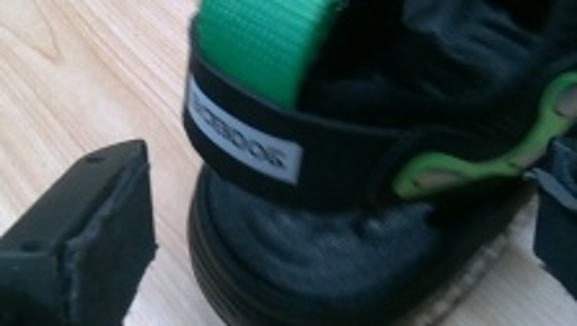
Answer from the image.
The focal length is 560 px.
[request] 5 cm — is pixel (549,231) closer than that to the camera? Format: JSON
[reply] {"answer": false}
[request] What is the depth value of pixel (342,218)? In centimeters, please. Format: JSON
[reply] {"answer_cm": 13}
[request] Estimate the extra distance from the camera to pixel (130,120) compared with pixel (27,296). In centimeters, please. Format: JSON
[reply] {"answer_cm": 12}
[request] depth of pixel (89,3)
In centimeters, please. Format: JSON
[reply] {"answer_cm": 22}
[request] Compare pixel (567,153) with pixel (469,81): which one is closer to the camera? Format: JSON
[reply] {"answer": "pixel (567,153)"}
[request] For the log: distance between pixel (549,231) and pixel (130,120)? In centimeters, please. Format: JSON
[reply] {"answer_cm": 14}
